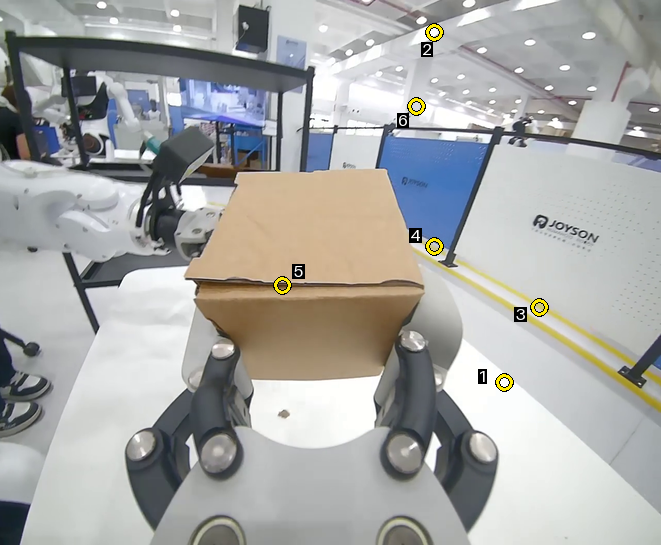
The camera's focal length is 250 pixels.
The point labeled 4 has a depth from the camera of 2.77 meters.
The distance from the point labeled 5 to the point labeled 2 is 4.93 meters.
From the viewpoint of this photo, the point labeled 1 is 0.38 meters away.
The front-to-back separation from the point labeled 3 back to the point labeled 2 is 1.53 meters.
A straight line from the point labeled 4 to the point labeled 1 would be 2.57 meters long.
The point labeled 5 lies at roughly 0.09 meters from the camera.
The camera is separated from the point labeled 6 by 4.41 meters.
